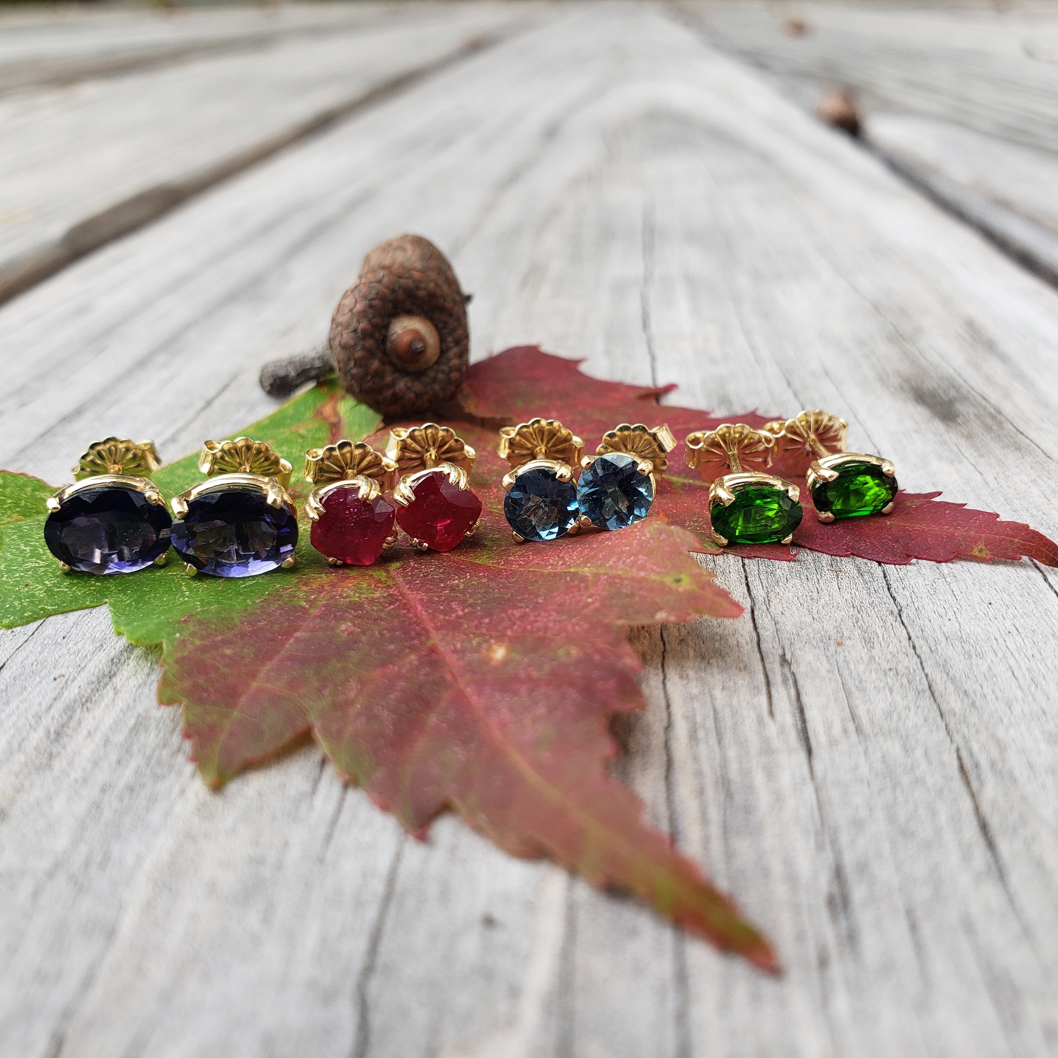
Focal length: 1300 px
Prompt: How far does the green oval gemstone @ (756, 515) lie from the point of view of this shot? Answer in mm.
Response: 92 millimetres.

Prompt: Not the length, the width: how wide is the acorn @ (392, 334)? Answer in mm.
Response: 12 millimetres.

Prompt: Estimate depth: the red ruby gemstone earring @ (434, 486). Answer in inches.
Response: 3.6 inches.

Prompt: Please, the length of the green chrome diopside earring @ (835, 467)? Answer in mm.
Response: 11 millimetres.

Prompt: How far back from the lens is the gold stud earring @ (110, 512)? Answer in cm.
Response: 8.9 centimetres.

